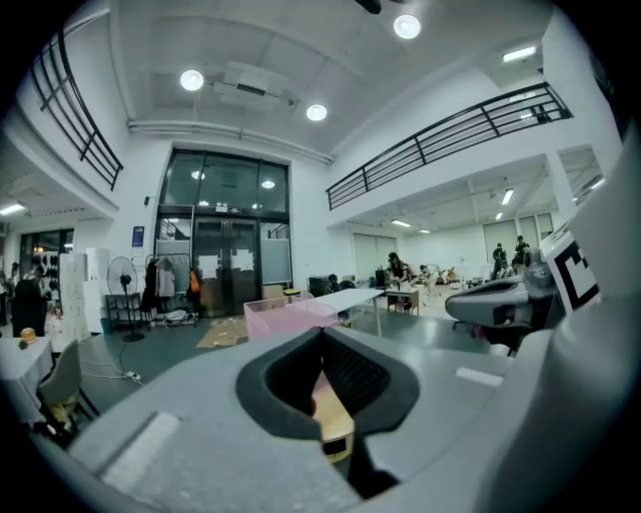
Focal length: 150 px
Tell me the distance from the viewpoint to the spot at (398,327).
86.6 inches
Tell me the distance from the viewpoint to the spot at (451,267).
208.2 inches
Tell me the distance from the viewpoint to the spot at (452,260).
207.4 inches
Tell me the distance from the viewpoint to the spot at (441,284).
211.3 inches
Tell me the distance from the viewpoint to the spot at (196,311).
108.8 inches
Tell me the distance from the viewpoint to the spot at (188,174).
113.2 inches
